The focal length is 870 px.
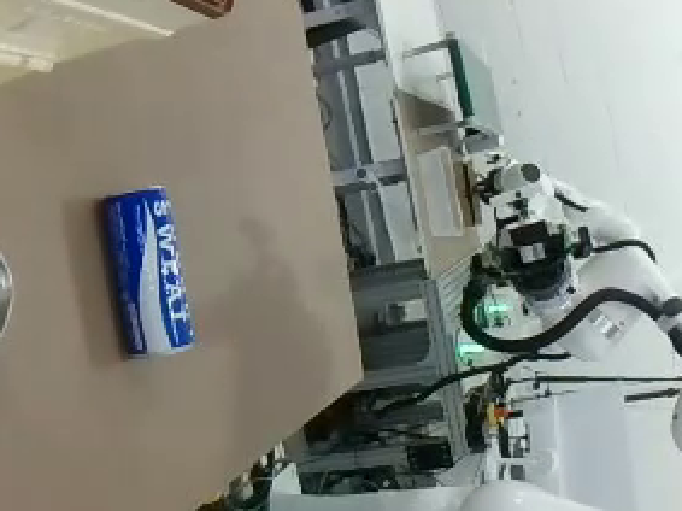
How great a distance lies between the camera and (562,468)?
292.5 centimetres

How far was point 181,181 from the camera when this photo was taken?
2.742 feet

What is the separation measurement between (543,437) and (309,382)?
7.038 ft

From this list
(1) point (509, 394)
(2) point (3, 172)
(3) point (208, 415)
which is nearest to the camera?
(2) point (3, 172)

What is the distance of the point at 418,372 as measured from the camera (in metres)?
2.932

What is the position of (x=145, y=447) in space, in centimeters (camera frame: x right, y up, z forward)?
(-15.9, -15.5, 68.8)

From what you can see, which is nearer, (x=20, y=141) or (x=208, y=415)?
(x=20, y=141)

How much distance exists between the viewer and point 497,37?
461.1 centimetres

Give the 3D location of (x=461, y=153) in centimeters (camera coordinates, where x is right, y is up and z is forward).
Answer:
(45.2, 38.8, 325.7)

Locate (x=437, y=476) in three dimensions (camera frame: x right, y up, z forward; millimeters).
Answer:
(351, -788, 3067)

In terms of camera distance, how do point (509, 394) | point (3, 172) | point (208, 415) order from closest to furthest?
point (3, 172) < point (208, 415) < point (509, 394)

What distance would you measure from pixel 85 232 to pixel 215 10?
0.272 m

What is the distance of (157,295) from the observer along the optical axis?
26.30 inches

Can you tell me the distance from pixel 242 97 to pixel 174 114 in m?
0.185

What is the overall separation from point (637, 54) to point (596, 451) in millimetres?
2444

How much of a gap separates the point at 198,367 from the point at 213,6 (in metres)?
0.433

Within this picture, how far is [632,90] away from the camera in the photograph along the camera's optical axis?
4.455 meters

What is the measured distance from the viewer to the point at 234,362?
2.893 feet

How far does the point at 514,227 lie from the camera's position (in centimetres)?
115.2

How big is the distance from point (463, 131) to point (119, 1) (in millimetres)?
2967

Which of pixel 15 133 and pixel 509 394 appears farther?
pixel 509 394

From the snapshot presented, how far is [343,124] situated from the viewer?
168.52 inches
